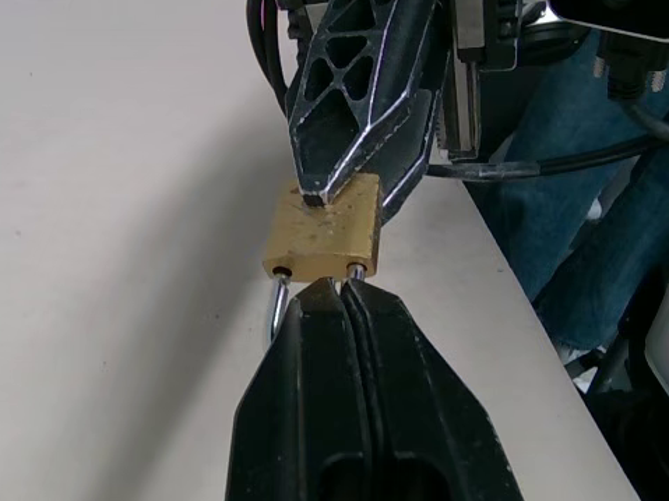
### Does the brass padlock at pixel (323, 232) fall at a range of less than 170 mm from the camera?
Yes.

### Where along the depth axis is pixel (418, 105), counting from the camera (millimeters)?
137

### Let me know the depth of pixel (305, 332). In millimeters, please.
75

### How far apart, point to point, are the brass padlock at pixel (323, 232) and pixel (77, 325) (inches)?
8

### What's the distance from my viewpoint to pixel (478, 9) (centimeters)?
14

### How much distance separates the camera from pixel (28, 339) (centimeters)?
26

